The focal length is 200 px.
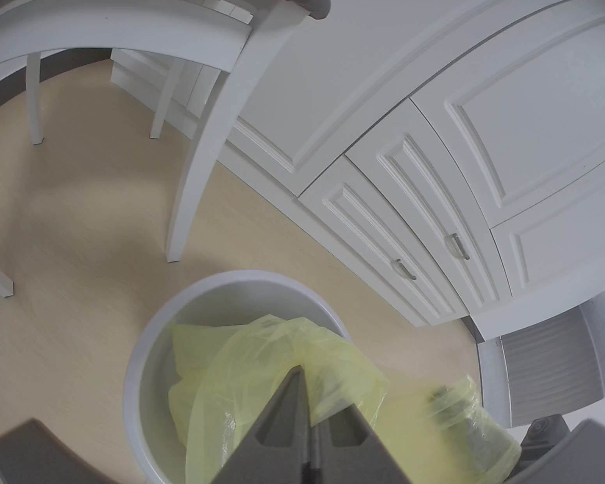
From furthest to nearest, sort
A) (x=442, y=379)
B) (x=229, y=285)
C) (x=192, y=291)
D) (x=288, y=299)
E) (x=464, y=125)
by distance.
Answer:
(x=442, y=379) → (x=464, y=125) → (x=288, y=299) → (x=229, y=285) → (x=192, y=291)

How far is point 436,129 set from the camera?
1.119 ft

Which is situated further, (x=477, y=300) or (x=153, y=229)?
(x=477, y=300)

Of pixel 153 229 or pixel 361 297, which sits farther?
pixel 361 297

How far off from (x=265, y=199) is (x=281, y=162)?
0.459 feet

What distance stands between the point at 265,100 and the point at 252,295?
43.2 centimetres

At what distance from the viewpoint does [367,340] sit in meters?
0.58

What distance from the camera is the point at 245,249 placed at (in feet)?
1.58

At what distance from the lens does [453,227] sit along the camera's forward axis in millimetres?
455

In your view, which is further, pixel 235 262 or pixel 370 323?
pixel 370 323

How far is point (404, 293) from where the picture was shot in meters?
0.68

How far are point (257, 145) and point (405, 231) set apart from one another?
1.478ft

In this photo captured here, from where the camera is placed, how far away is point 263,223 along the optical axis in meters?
0.56

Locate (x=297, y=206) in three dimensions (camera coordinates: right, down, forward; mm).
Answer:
(-15, -104, 587)

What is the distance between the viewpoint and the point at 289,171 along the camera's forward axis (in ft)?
1.69

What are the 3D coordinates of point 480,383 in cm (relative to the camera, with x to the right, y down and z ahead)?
(174.6, 132.8, 123.7)

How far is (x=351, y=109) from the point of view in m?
0.38

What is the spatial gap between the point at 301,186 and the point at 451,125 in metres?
0.38

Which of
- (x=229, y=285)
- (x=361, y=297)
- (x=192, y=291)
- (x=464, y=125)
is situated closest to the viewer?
(x=192, y=291)

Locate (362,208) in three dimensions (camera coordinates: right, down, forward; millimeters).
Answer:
(159, -92, 524)

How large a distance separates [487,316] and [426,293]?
1481 millimetres

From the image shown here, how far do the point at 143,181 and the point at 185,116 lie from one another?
235mm

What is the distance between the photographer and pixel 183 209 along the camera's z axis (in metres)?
0.25
